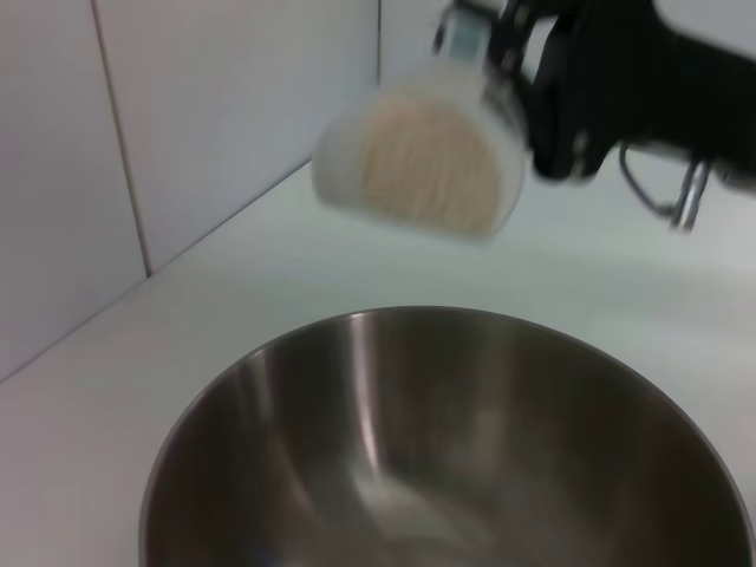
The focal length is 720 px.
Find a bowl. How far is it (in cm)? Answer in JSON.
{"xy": [405, 436], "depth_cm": 37.6}
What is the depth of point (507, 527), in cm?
35.3
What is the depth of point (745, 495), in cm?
37.4
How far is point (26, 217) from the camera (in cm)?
42.9
